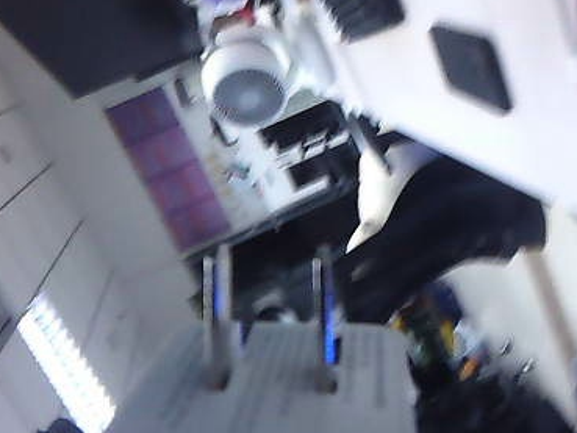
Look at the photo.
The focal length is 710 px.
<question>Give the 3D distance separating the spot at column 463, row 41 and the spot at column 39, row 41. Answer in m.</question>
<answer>1.01</answer>
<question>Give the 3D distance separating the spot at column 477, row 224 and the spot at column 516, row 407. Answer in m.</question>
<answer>1.85</answer>
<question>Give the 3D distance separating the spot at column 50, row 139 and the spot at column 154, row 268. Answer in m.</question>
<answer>1.48</answer>
